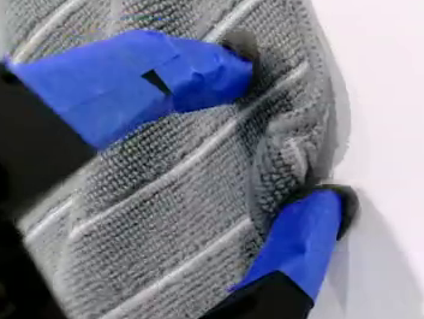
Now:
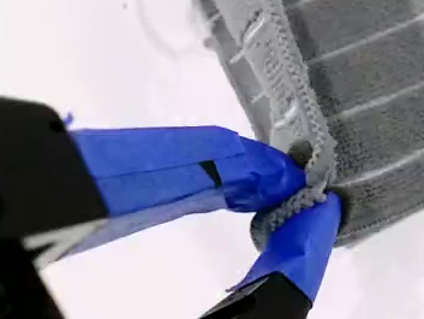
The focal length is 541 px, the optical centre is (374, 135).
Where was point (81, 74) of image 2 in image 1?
out of view
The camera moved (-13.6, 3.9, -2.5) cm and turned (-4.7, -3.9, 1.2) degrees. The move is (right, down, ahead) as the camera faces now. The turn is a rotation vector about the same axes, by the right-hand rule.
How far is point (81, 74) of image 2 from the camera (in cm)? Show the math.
In image 1: out of view, so can't triangulate
Estimated depth ≈ 37.0 cm
